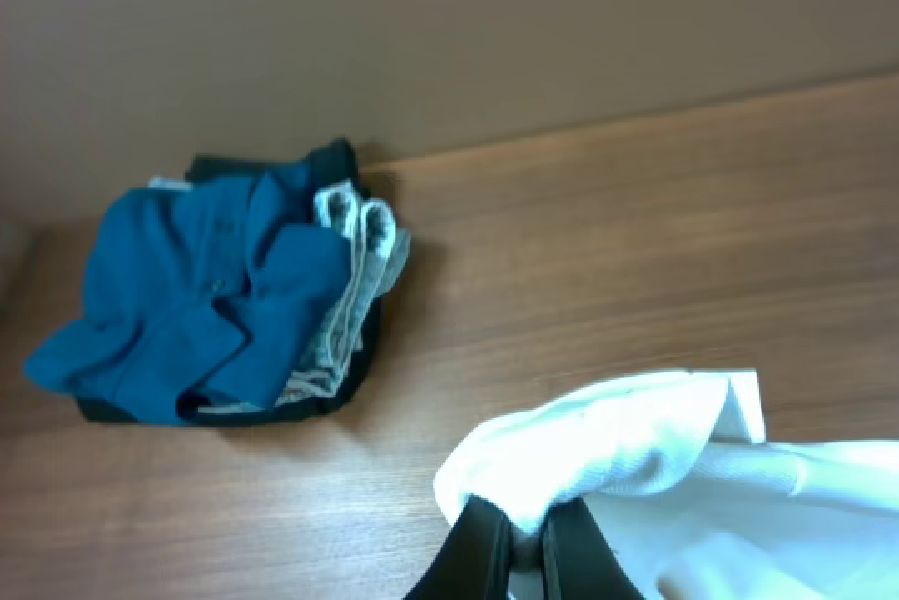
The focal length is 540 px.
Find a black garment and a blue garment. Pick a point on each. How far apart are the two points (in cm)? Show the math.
Black garment: pixel (333, 159), depth ≈ 52.7 cm
Blue garment: pixel (218, 275), depth ≈ 42.9 cm
Offset across the image ≈ 13.1 cm
Depth offset = 52.7 − 42.9 = 9.8 cm
Straight-line distance = √(offset across the image² + depth offset²) = √(13.1² + 9.8²) = 16.4 cm
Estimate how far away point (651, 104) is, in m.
0.564
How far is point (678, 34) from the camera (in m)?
0.493
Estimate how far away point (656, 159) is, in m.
0.542
